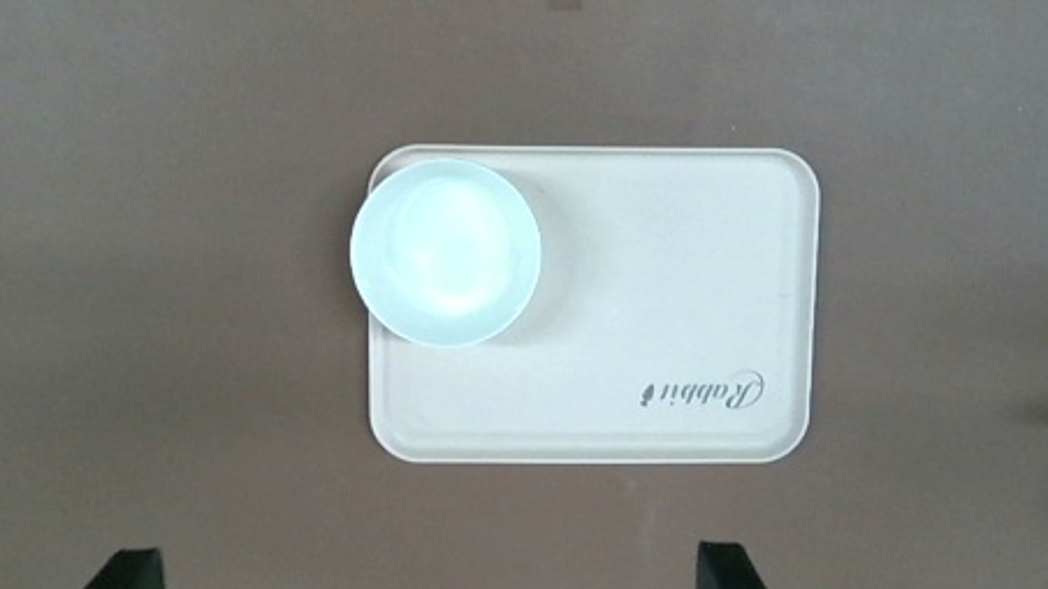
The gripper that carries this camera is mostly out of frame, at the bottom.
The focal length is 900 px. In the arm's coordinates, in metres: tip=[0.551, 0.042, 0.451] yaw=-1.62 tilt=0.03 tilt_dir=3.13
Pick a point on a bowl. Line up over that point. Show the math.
Bowl: pixel (446, 237)
Going straight down, the gripper lands at: (476, 240)
Gap right in the picture ≈ -0.020 m
Gap up in the picture ≈ 0.002 m
Picture right, in the arm's axes = (cos(yaw), sin(yaw)) = (cos(-1.62), sin(-1.62)) = (-0.049, -0.999)
Picture up, in the arm's axes = (-sin(yaw), cos(yaw)) = (0.999, -0.049)
Move = gap right × picture right + gap up × picture up = -0.020 × (-0.049, -0.999) + 0.002 × (0.999, -0.049) = (0.003, 0.020) m
Target = tip + move = (0.551, 0.042) + (0.003, 0.020) = (0.554, 0.062) m
Length of the move = √(0.003² + 0.020²) = 0.02022 m
Lined up already (within 0.02 m)? 0.02022 ≥ 0.02, so no
